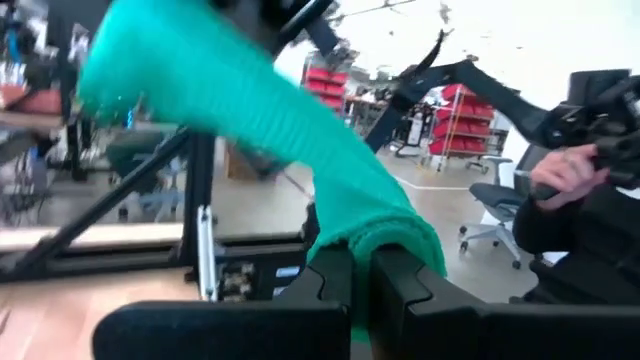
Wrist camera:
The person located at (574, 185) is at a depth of 44.6 cm.
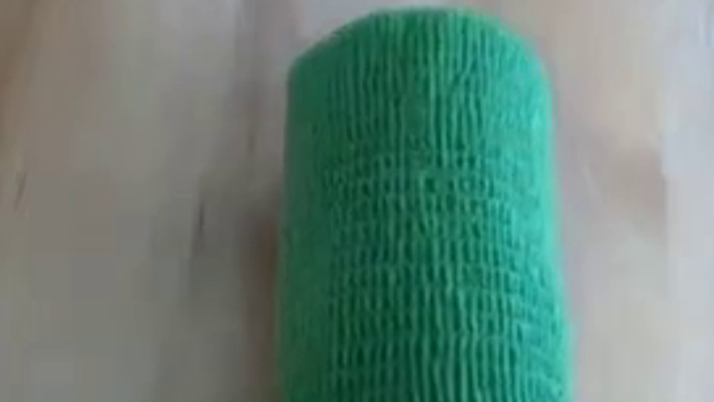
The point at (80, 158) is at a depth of 13.5 cm.
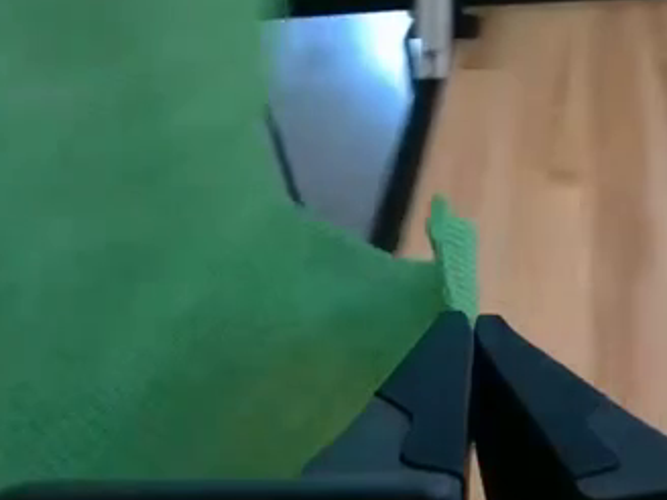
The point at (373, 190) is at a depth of 39.0 cm.
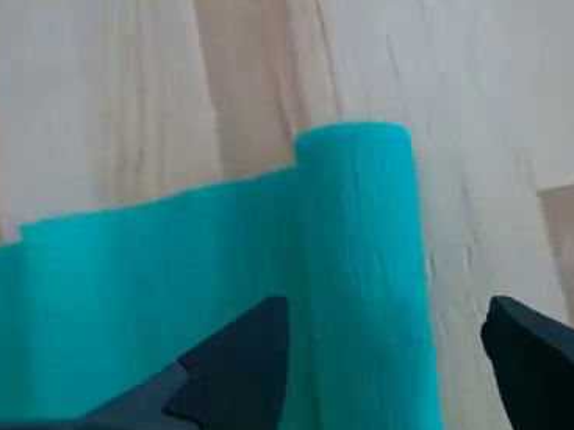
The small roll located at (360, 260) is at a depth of 11.5 cm.
